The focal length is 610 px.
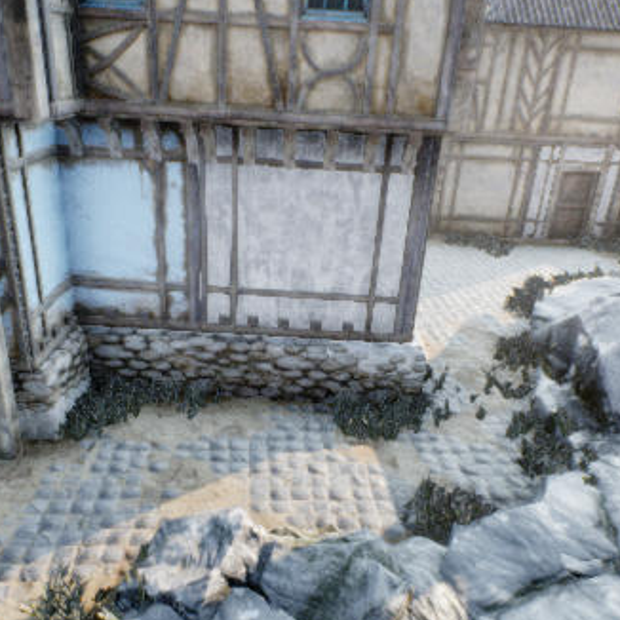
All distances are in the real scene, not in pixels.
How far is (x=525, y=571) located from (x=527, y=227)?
48.7ft

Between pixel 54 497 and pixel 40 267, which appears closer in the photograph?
pixel 54 497

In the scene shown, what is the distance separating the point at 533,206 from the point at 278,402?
42.3 ft

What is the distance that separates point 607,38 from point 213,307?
47.8 ft

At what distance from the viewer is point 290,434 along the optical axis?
8.34 metres

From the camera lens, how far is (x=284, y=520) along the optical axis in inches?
264

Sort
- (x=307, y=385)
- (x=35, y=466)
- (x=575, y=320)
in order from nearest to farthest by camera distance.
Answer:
(x=35, y=466), (x=307, y=385), (x=575, y=320)

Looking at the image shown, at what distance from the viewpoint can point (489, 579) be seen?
5.76 m

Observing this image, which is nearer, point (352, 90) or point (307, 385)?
point (352, 90)

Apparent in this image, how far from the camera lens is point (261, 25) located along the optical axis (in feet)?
23.0

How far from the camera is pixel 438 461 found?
798cm

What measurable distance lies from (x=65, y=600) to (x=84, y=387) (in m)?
4.11

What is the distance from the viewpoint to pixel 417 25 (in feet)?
23.1

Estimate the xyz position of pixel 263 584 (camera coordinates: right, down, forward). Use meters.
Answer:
(-0.42, 2.45, 5.21)

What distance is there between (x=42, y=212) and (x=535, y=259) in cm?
1378

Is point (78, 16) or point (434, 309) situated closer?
point (78, 16)

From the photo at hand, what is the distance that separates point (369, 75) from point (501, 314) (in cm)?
749

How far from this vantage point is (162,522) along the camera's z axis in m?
6.53

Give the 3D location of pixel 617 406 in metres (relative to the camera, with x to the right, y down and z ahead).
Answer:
(4.34, 1.40, 8.67)

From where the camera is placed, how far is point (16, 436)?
7.38 metres

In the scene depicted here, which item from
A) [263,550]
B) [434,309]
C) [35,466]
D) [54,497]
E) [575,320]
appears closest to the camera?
[263,550]

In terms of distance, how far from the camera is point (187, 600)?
4.90 meters

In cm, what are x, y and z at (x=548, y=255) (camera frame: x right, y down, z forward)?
(686, -148, 1795)
